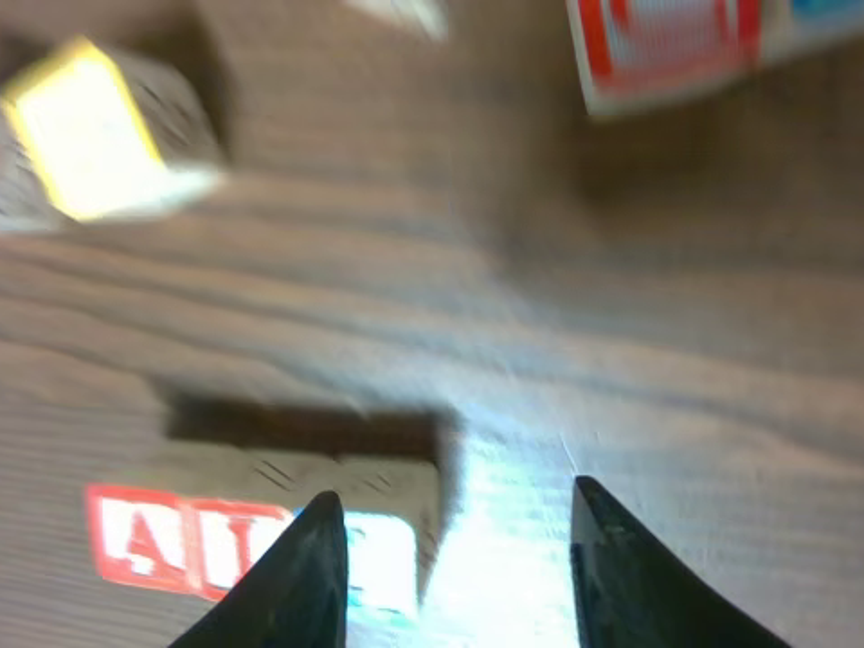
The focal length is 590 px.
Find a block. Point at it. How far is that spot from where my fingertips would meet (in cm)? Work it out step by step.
Where the fingertips would meet: at (441, 536), depth ≈ 9.5 cm
Block: at (101, 107), depth ≈ 13.1 cm
Ahead = object depth - fingertip depth = 13.1 - 9.5 = 3.6 cm
Right of the fingertips ≈ -7.7 cm
Down from the fingertips ≈ -8.3 cm
Straight-line distance = sqrt(ahead^2 + right^2 + down^2) = sqrt(3.6^2 + (-7.7)^2 + (-8.3)^2) = 11.9 cm
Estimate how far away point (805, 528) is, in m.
0.15
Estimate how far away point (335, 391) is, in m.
0.17
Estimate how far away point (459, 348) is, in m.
0.16
